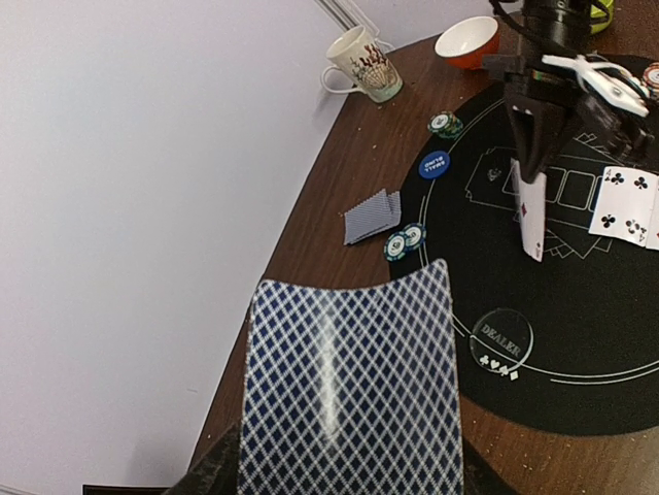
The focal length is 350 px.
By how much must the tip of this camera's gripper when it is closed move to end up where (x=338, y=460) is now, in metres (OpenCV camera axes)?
(-0.001, -0.005, -0.021)

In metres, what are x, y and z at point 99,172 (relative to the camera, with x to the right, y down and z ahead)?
(-0.372, -0.131, 0.438)

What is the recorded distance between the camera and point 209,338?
578 millimetres

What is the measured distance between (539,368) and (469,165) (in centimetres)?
26.8

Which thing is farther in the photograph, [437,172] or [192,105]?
[192,105]

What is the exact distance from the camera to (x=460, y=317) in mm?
338

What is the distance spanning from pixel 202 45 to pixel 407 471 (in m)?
0.68

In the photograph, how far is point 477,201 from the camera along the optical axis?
385 mm

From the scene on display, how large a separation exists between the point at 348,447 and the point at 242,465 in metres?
0.03

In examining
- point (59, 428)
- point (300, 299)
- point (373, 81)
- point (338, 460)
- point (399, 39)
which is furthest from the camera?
point (399, 39)

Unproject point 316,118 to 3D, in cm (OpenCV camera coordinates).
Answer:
(-4.9, -29.9, 70.3)

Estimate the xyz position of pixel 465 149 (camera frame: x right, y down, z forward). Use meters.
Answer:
(0.171, -0.147, 0.432)

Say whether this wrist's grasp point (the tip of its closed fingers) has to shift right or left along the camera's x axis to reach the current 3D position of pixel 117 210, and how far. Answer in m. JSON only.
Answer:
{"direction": "left", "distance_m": 0.348}

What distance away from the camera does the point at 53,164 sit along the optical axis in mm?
385

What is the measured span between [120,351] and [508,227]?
58.3 cm

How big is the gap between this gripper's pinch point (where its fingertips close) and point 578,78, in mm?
237

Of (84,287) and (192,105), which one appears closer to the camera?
(84,287)

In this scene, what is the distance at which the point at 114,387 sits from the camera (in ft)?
1.52

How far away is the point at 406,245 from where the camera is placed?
0.42m

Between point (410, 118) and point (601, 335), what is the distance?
451mm

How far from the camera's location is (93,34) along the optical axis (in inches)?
15.28

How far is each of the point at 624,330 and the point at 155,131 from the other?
665 millimetres

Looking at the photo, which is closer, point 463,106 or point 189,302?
point 463,106

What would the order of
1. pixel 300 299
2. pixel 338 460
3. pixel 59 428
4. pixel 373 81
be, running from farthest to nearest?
pixel 373 81
pixel 59 428
pixel 300 299
pixel 338 460

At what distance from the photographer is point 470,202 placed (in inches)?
15.44

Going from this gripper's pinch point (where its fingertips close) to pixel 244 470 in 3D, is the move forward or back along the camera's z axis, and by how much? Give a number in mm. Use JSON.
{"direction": "back", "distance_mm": 23}

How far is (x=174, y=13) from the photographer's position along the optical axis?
47.4 centimetres
